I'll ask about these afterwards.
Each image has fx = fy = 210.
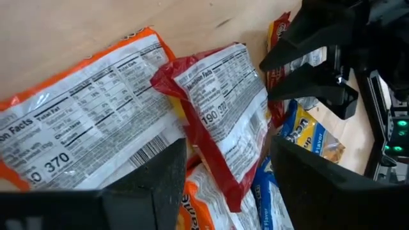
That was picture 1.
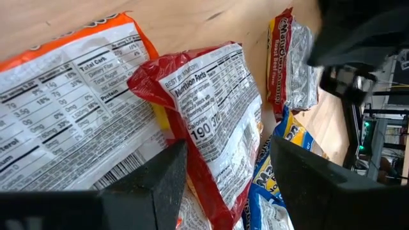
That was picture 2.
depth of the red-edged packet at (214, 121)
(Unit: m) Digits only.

0.128

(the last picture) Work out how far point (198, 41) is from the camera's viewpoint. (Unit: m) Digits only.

0.189

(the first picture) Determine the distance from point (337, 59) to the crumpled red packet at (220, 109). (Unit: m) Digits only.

0.160

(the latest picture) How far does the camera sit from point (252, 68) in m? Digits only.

0.250

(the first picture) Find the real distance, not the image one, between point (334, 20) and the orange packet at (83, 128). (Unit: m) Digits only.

0.217

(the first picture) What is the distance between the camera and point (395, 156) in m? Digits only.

0.525

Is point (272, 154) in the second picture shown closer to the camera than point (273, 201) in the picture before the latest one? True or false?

true

